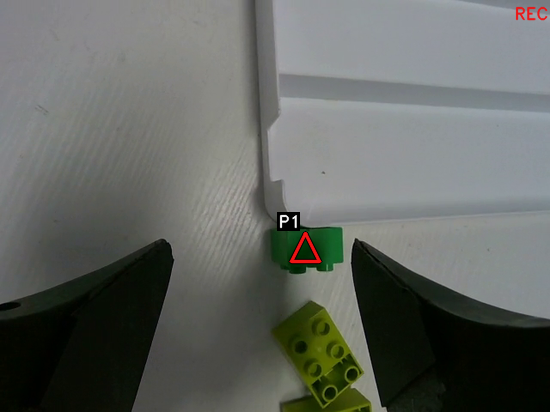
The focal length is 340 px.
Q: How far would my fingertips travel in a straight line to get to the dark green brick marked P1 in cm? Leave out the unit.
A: 3.4
